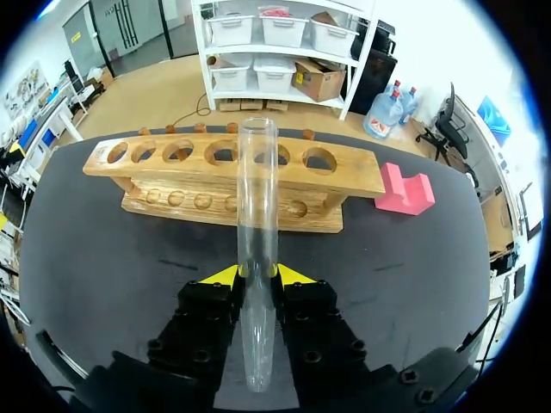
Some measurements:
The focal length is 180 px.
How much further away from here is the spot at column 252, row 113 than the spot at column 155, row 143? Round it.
127 cm

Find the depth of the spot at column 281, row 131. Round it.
23 cm

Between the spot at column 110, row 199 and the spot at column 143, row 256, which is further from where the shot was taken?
the spot at column 110, row 199

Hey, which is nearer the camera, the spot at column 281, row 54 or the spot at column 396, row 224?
the spot at column 396, row 224

